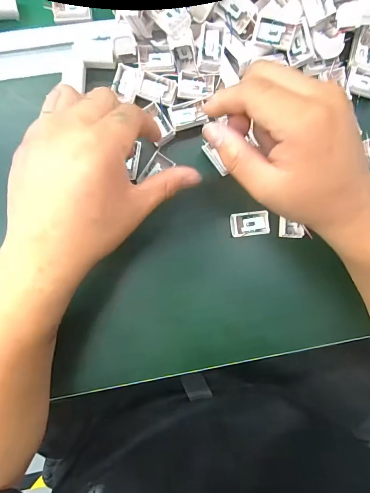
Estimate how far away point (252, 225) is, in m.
0.29
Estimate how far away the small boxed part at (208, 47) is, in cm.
27.1
